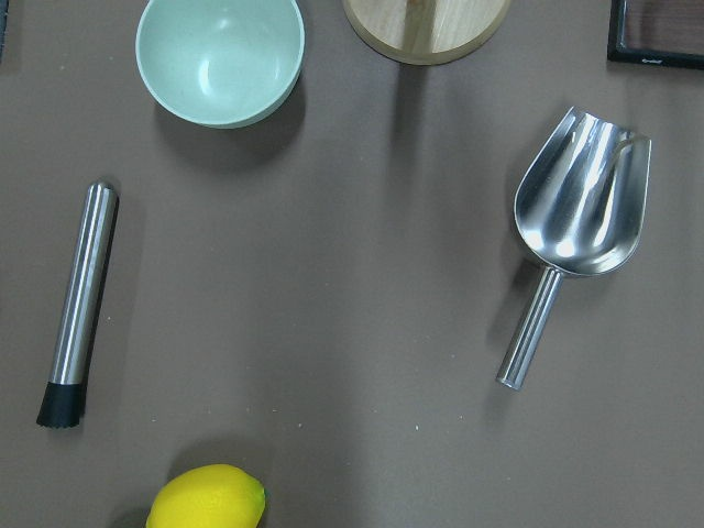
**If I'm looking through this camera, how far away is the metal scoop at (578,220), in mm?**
403

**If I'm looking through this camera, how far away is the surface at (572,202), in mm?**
406

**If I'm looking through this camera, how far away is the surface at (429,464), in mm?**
418

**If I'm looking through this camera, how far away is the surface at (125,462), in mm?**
432

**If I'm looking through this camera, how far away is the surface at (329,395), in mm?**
427

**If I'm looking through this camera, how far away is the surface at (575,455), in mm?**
412

